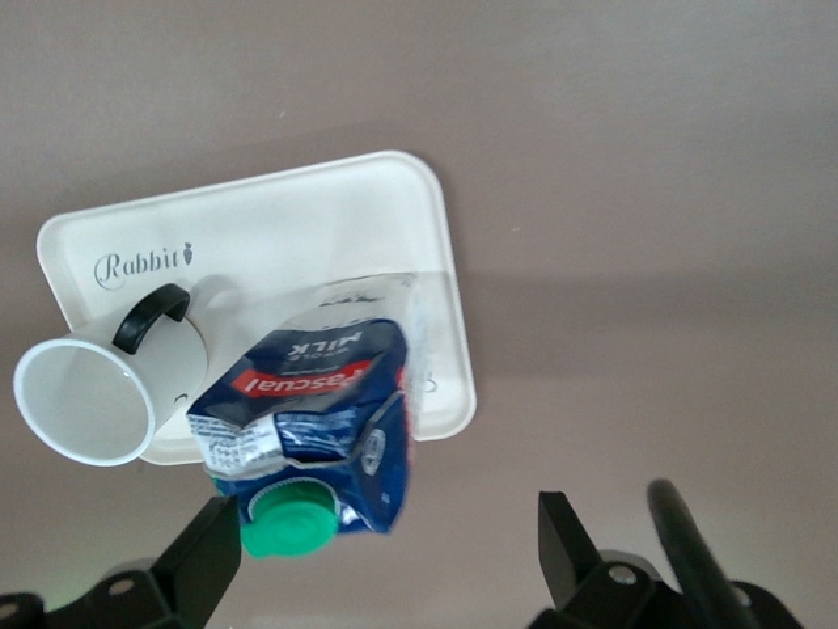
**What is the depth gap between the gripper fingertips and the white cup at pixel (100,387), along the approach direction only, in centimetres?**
about 20.5 cm

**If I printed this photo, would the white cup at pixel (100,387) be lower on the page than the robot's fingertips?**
no

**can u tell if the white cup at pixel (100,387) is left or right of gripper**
left

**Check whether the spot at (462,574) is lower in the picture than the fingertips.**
yes

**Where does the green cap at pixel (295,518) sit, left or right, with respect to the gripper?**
left

